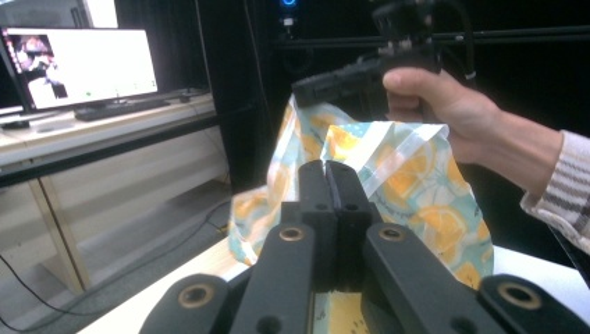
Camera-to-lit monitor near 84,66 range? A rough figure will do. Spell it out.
Five feet
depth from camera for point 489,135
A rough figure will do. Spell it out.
One foot
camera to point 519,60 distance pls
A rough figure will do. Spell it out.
Three feet
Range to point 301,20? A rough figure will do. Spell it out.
Five feet
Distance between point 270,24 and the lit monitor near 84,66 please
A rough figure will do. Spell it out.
Three feet
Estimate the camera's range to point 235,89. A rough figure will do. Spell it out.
Five feet
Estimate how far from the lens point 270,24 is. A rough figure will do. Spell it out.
Five feet
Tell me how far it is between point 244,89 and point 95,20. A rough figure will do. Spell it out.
Three feet
